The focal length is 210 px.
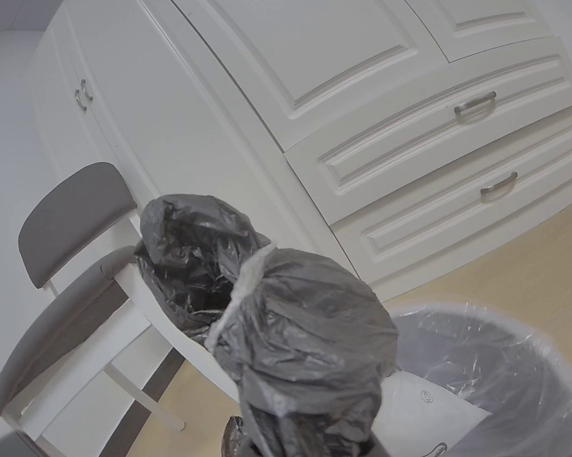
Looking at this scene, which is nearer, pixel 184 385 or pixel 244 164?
pixel 244 164

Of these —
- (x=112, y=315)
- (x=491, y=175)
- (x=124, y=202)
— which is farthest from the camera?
(x=124, y=202)

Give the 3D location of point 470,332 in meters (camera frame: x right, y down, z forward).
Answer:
(0.131, 0.070, 0.107)

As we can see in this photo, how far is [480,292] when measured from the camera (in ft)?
1.095

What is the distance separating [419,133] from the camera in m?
0.358

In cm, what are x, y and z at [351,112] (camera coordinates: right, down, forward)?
(12.1, -22.6, 38.2)

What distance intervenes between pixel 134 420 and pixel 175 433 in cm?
31.7

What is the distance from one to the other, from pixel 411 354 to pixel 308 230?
0.364m

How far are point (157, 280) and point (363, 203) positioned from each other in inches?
16.47

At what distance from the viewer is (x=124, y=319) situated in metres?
0.202

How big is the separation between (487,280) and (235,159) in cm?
62.8

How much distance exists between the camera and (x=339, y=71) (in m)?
0.373

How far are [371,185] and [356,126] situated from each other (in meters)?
0.119

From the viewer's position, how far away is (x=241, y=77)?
41.5 cm

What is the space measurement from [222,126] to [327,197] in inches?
11.00

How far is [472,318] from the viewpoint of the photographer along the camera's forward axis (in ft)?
0.354

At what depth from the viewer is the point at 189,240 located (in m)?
0.075

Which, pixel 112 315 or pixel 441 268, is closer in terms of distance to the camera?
pixel 112 315

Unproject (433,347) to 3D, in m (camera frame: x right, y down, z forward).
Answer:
(0.121, 0.095, 0.134)

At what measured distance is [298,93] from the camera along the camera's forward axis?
40.4 cm

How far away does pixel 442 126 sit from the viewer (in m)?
0.341

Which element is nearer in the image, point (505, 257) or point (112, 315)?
point (112, 315)

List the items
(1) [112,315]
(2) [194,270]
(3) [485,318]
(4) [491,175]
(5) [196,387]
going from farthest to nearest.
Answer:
(5) [196,387], (4) [491,175], (1) [112,315], (3) [485,318], (2) [194,270]
